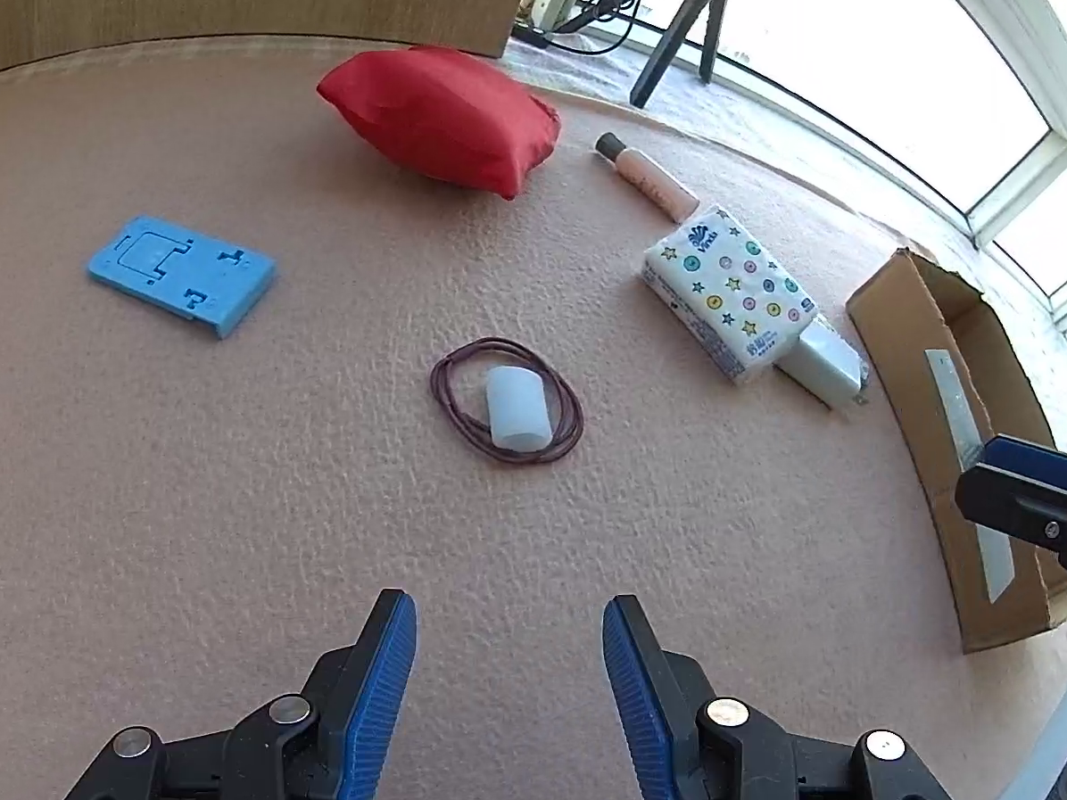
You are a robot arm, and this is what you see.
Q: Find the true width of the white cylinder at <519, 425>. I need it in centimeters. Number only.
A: 2.0
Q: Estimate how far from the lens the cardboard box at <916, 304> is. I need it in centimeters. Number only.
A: 26.1
